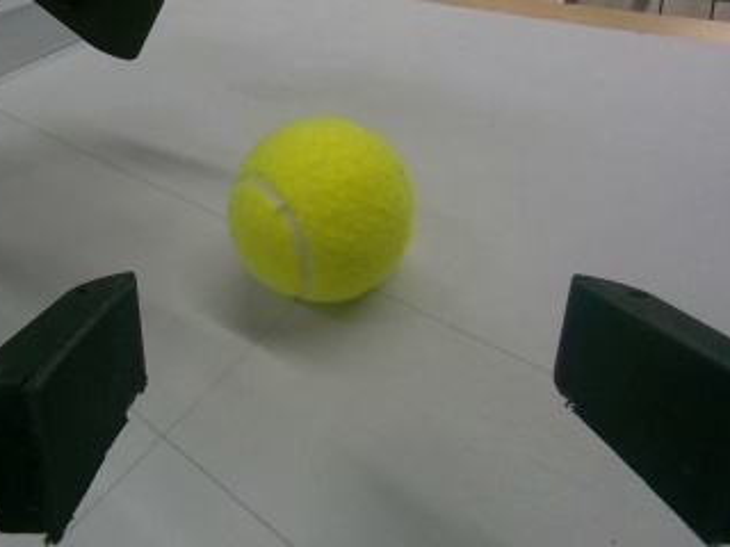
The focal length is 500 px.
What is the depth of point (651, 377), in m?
0.072
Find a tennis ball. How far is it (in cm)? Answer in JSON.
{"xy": [322, 208], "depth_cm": 15.2}
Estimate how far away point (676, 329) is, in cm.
7.1
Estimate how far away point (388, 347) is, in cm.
17.9
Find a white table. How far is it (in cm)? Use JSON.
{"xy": [560, 147], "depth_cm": 25.5}
